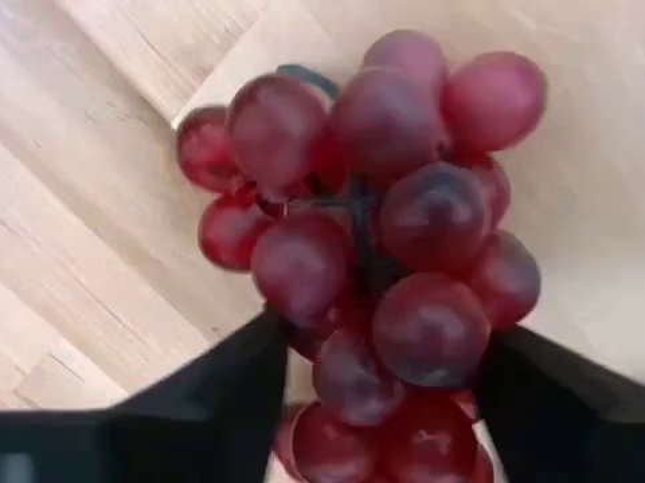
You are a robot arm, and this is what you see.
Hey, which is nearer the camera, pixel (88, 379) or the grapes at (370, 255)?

The grapes at (370, 255).

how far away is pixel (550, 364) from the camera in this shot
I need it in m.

0.070 metres.

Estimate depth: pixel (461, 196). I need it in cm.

7.0 centimetres.

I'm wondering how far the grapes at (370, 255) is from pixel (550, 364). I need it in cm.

3.6 centimetres.

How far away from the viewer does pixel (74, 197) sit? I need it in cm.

13.3 centimetres.

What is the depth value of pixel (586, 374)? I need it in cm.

6.6 centimetres.

